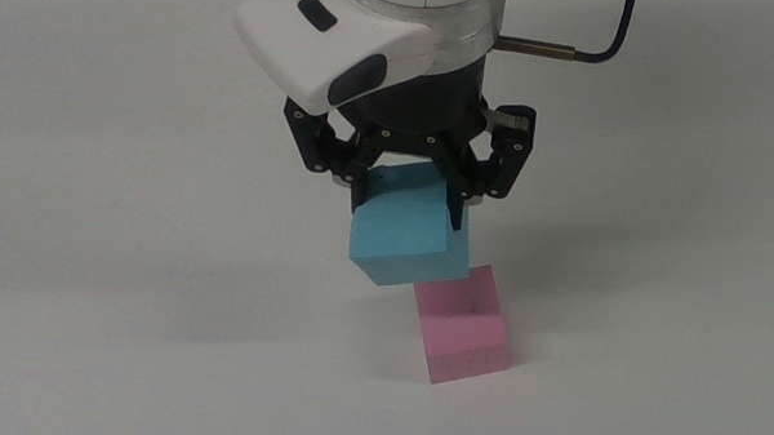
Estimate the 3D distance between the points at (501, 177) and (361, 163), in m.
0.081
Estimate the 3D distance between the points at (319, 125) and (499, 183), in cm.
10.9
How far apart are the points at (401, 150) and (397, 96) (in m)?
0.082
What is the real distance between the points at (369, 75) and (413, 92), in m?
0.046
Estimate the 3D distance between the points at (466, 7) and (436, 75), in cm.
5.3
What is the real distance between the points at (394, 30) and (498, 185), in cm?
17.3
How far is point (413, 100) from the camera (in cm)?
58.1
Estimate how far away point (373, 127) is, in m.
0.633
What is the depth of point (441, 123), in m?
0.602
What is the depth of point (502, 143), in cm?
65.1
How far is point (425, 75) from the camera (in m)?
0.568
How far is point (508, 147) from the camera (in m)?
0.646
